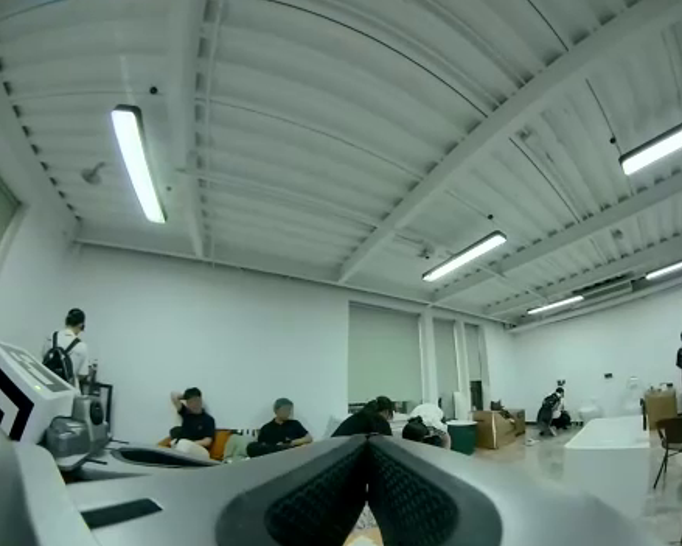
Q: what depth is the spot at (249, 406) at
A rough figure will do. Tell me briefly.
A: 242 cm, roughly.
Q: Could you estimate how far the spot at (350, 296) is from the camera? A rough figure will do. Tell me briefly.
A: Roughly 359 cm.
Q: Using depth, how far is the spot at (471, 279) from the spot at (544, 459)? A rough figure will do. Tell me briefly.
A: My estimate is 291 cm.
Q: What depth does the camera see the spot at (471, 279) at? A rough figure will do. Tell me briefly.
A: Around 334 cm.
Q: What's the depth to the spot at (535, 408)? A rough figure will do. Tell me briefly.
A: 380 cm.
